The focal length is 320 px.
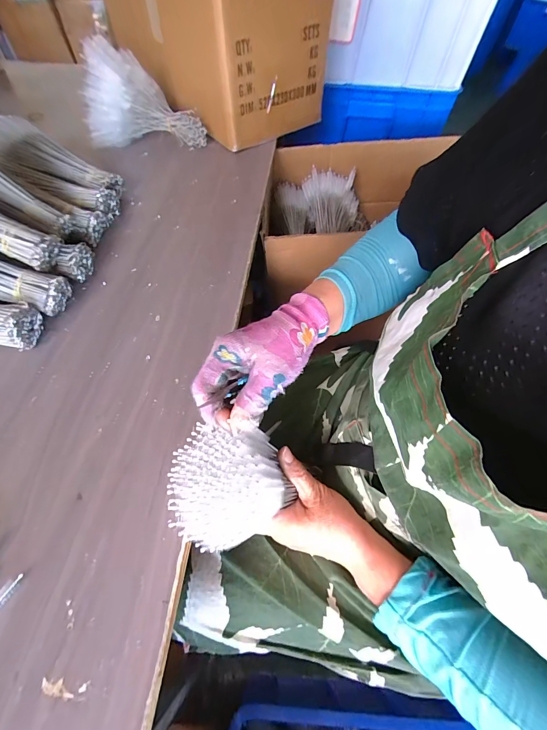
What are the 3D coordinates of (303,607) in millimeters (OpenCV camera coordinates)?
(29, 236, 314)

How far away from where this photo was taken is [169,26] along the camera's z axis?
632 mm

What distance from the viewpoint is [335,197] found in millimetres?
688

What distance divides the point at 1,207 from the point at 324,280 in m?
0.442

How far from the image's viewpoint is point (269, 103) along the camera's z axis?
0.613 metres

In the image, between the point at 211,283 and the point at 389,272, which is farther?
the point at 211,283

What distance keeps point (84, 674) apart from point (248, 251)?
19.20 inches

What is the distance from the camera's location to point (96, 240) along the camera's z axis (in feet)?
1.603

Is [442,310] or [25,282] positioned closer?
[442,310]

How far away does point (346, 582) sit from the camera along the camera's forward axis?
319mm

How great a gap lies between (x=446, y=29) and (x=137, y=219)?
0.721 metres

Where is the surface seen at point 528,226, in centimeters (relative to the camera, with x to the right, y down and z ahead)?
(13.2, -7.2, 16.7)

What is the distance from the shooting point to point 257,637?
0.327 meters

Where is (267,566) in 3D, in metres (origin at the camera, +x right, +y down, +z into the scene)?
(-0.006, 0.210, 0.337)

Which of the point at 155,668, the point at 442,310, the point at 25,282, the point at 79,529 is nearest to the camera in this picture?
the point at 442,310

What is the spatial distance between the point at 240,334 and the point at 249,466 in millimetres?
107

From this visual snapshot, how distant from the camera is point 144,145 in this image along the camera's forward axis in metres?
0.665

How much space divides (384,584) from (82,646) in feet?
0.787

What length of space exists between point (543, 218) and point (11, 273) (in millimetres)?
507

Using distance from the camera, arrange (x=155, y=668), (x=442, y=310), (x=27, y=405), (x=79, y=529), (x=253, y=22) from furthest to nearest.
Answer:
(x=253, y=22) > (x=27, y=405) > (x=79, y=529) > (x=155, y=668) > (x=442, y=310)

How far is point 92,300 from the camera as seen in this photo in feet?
1.434

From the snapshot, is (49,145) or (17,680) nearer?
(17,680)

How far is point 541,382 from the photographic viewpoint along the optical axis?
173mm
